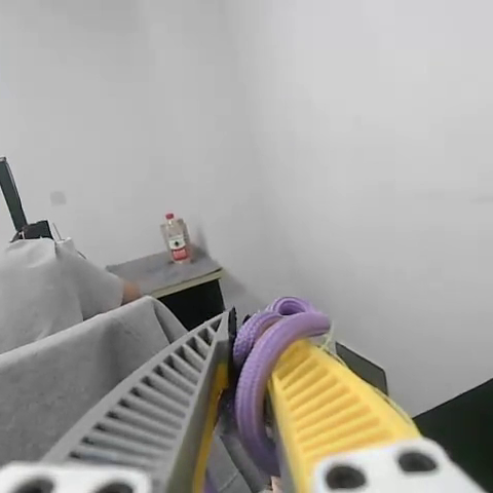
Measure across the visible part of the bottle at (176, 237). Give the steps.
True size ≈ 22.4 cm
Opposite edges: (169, 212), (183, 261)
Size in pixels = sqrt((183 - 169)^2 + (261 - 212)^2) = 51 px
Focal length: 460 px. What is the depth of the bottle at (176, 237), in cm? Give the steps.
Distance from the camera = focal length * true size / size in pixels = 460 * 22.4 / 51 = 202.0 cm
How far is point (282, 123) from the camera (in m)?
1.606
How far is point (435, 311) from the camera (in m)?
1.171
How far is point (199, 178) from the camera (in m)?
2.063
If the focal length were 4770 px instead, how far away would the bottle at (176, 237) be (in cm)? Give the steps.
Distance from the camera = focal length * true size / size in pixels = 4770 * 22.4 / 51 = 2095.1 cm
